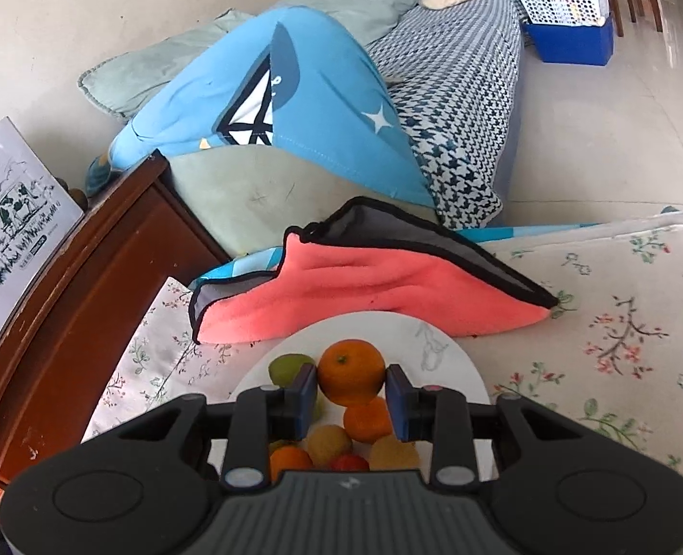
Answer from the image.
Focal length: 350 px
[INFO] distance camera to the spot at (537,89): 108.2 cm
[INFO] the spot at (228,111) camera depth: 30.3 cm
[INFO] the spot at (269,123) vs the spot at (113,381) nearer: the spot at (269,123)
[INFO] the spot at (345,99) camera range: 26.3 cm
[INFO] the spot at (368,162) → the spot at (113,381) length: 36.4 cm
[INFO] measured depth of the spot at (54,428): 28.9 cm
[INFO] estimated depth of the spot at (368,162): 29.5 cm
